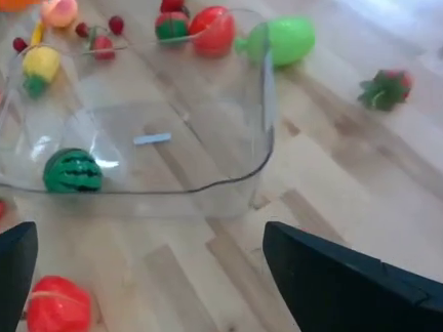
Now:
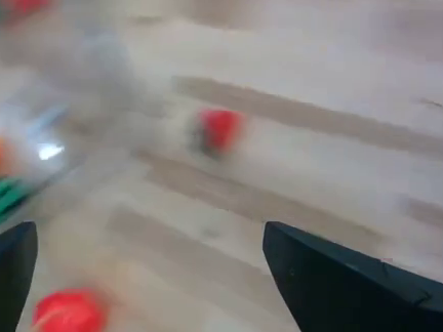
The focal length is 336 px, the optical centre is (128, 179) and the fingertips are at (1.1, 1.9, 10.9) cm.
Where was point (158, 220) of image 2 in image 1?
[191, 284]
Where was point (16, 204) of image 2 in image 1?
[88, 189]
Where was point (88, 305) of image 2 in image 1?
[83, 308]
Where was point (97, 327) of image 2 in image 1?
out of view
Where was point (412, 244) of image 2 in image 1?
out of view
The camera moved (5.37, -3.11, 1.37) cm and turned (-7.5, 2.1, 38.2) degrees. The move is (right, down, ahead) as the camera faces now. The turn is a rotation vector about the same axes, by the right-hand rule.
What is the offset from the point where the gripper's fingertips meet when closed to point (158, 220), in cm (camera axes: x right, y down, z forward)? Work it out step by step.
Same point in image 1: (191, 284)
Lens distortion: small
Without the rotation = (191, 284) rotated by (7.5, -2.1, -38.2) degrees = (214, 185)
Shift in x = 214 - 158 = 56 px
Pixels from centre = 214 - 128 = 86 px
Depth = (focal length * move right - pixels from centre * move ahead) / shift = (336 * 5.37 - 86 * 1.37) / 56 = (1804.32 - 117.82) / 56 = 1686.5 / 56 = 30.1 cm
Right of the camera = (x - centre x) * depth / focal length = (158 - 128) * 30.1 / 336 = 2.7 cm
Down from the camera = (y - centre y) * depth / focal length = (220 - 179) * 30.1 / 336 = 3.7 cm
Offset = (right, down, depth) - fingertips = (2.7, 3.7, 30.1) - (1.1, 1.9, 10.9) = (1.6, 1.8, 19.2) cm
Would the fingertips close on that exact spot? no
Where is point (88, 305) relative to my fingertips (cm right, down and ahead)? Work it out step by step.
Same point in image 1: (83, 308)
Lens distortion: small
Without the rotation = (83, 308) rotated by (7.5, -2.1, -38.2) degrees = (146, 267)
Shift in x = 146 - 88 = 58 px
Pixels from centre = 146 - 128 = 18 px
Depth = (focal length * move right - pixels from centre * move ahead) / shift = (336 * 5.37 - 18 * 1.37) / 58 = (1804.32 - 24.66) / 58 = 1779.66 / 58 = 30.7 cm
Right of the camera = (x - centre x) * depth / focal length = (88 - 128) * 30.7 / 336 = -3.7 cm
Down from the camera = (y - centre y) * depth / focal length = (305 - 179) * 30.7 / 336 = 11.5 cm
Offset = (right, down, depth) - fingertips = (-3.7, 11.5, 30.7) - (1.1, 1.9, 10.9) = (-4.8, 9.6, 19.8) cm
Would the fingertips close on that exact spot? no
